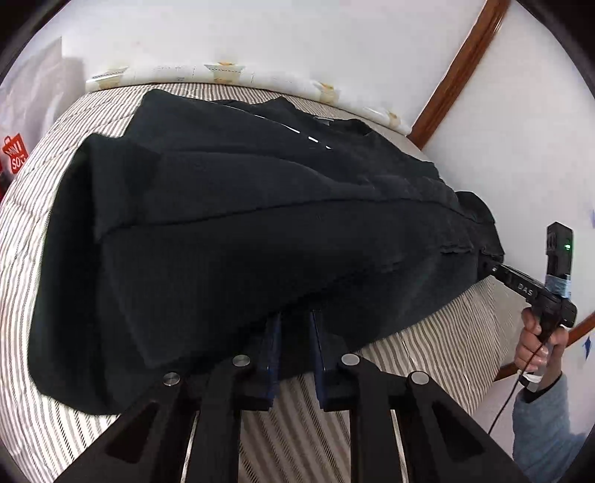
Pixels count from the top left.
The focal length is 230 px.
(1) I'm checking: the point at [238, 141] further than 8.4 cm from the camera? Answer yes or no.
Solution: yes
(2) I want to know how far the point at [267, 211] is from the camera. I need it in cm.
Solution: Approximately 13.7 cm.
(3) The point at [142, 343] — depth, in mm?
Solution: The point at [142, 343] sits about 88 mm away.
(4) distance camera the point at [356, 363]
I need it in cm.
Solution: I'd estimate 7.2 cm.
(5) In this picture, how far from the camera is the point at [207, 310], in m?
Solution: 0.104 m, roughly.
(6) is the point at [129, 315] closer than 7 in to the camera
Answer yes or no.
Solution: yes
